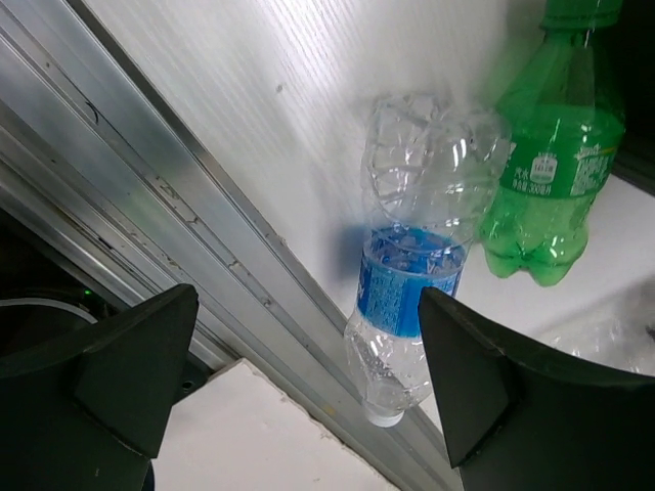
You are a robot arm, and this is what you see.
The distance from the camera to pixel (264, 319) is 268 millimetres.
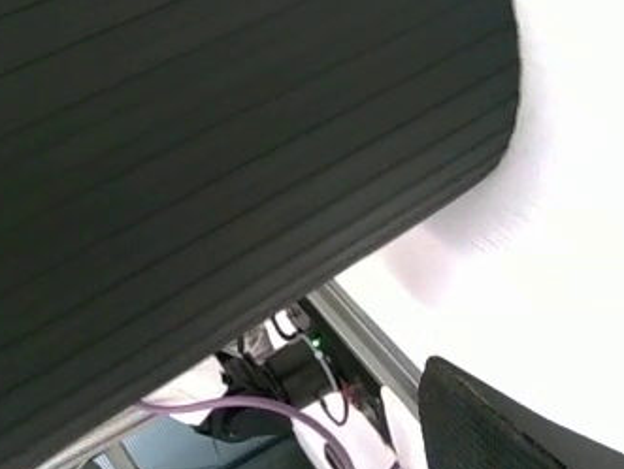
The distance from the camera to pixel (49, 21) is 201 millimetres.
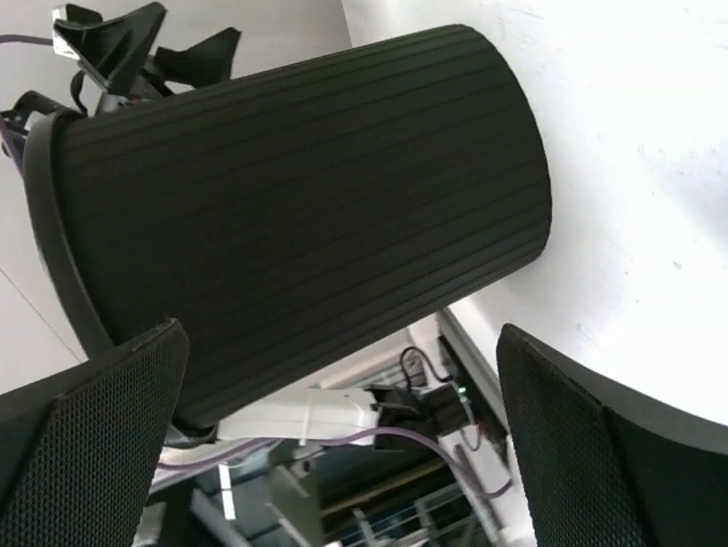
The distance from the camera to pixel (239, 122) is 284 millimetres.
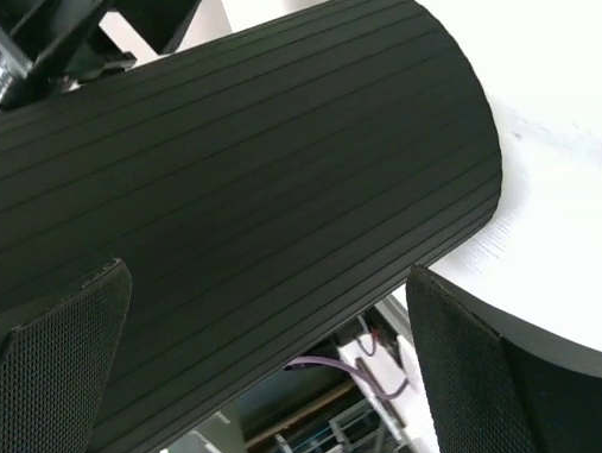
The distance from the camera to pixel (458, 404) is 104 millimetres.
